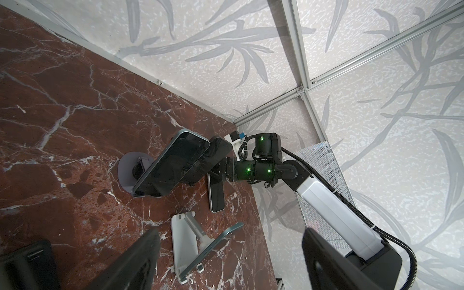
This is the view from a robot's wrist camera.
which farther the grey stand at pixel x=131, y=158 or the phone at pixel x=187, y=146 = the grey stand
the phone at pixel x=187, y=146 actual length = 14.7 centimetres
